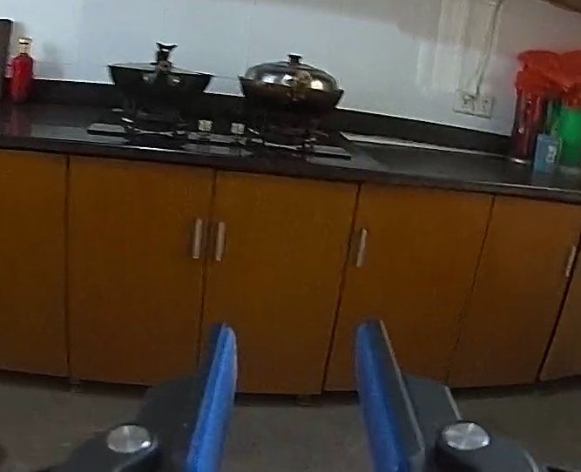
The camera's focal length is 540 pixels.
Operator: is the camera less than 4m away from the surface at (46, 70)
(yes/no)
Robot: Yes.
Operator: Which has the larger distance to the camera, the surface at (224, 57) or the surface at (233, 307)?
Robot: The surface at (224, 57).
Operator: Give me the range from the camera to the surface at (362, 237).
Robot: About 1.43m.
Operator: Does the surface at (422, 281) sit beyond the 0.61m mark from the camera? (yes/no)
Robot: Yes.
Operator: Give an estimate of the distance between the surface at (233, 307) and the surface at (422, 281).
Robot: About 0.54m.
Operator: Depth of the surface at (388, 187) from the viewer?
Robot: About 1.40m.
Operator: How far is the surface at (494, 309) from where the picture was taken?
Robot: About 1.58m.
